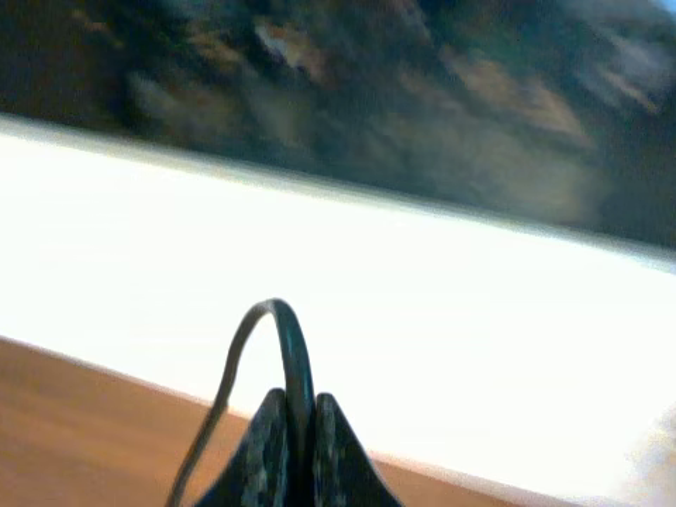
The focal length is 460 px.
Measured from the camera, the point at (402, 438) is 0.696 m away.
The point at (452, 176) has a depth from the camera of 0.524 m.
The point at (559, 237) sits 0.507 m from the camera.
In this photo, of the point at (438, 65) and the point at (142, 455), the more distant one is the point at (142, 455).
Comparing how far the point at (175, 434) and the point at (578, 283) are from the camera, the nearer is the point at (578, 283).
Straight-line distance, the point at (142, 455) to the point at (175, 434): 0.052 m.
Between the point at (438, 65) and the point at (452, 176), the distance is 0.120 m.
